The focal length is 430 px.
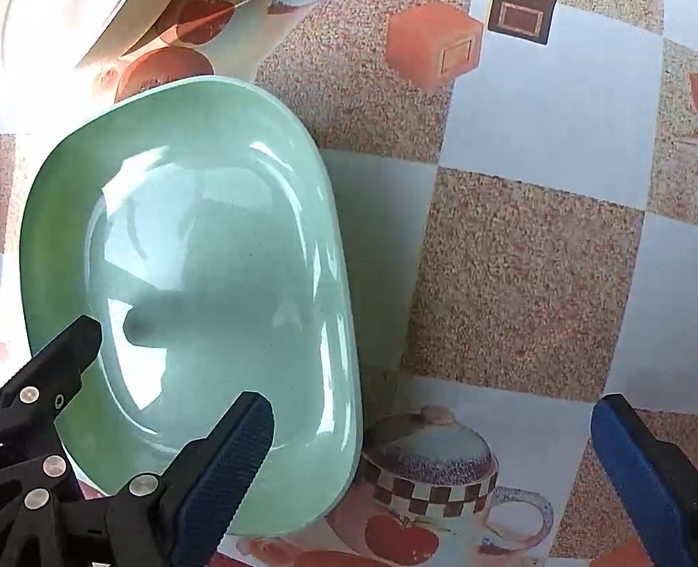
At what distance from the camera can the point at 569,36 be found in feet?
0.374

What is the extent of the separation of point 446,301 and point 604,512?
108mm

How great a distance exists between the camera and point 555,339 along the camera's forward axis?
5.00 inches

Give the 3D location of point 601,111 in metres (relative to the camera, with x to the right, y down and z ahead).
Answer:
(0.081, -0.058, 0.115)

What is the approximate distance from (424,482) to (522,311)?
73mm

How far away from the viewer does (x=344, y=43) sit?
0.439 feet

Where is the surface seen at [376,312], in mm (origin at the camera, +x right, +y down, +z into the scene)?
(9, 10, 141)

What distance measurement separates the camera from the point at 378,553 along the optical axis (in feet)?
0.504

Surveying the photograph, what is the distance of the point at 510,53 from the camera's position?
0.120m

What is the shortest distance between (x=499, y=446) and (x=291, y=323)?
8.5 cm

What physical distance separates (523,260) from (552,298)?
16mm

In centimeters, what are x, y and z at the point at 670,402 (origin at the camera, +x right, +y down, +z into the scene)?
(11.4, 4.5, 11.7)

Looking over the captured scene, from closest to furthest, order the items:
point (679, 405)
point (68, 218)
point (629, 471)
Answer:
point (629, 471) → point (679, 405) → point (68, 218)

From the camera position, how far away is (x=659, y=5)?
0.333 ft

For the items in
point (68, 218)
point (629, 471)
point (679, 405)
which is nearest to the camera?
point (629, 471)

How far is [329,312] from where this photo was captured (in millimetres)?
140

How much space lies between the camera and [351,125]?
0.136 meters

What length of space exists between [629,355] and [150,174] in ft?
0.617

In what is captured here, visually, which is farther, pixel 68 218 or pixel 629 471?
pixel 68 218

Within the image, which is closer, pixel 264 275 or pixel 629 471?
pixel 629 471

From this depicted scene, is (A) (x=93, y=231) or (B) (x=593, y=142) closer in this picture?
(B) (x=593, y=142)

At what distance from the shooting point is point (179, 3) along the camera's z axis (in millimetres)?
148

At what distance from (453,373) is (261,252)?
7.7cm
